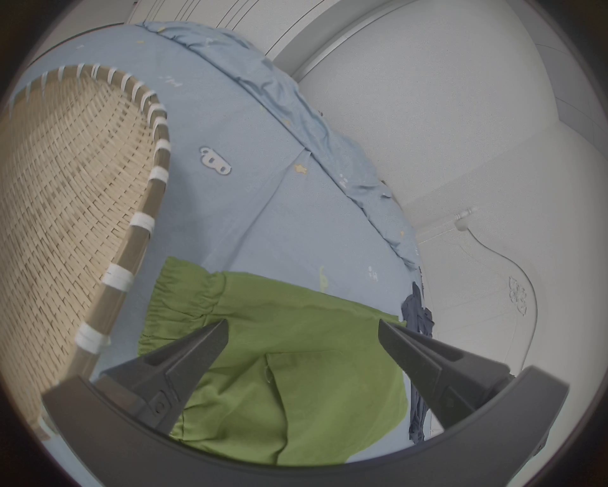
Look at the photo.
Between the spot at [363, 107] and the spot at [363, 195], which is at greater depth? the spot at [363, 107]
Tell me the distance from the camera to the spot at [293, 359]. Give it in mm. No need to be exact. 139 millimeters
distance the spot at [363, 107] and the spot at [362, 107]
Give it in mm. No need to be exact. 8 millimeters
Okay, the spot at [413, 194] versus the spot at [268, 185]: which one's closer to the camera? the spot at [268, 185]
Please tell me the depth of the spot at [301, 367] as seen from the camera. Give it in mm. No need to be exact. 138 millimeters
Camera distance of the spot at [362, 107]? Give it in mm. No need to be exact. 1025 millimeters
